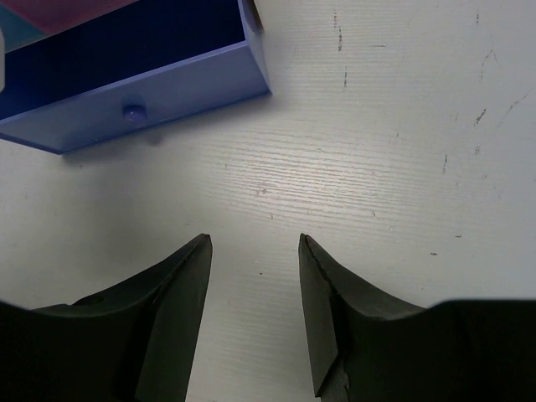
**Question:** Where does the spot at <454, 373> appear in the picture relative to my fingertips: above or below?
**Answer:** below

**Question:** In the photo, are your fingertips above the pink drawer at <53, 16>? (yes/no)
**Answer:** no

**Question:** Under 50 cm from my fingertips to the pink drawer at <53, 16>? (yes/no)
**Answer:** yes

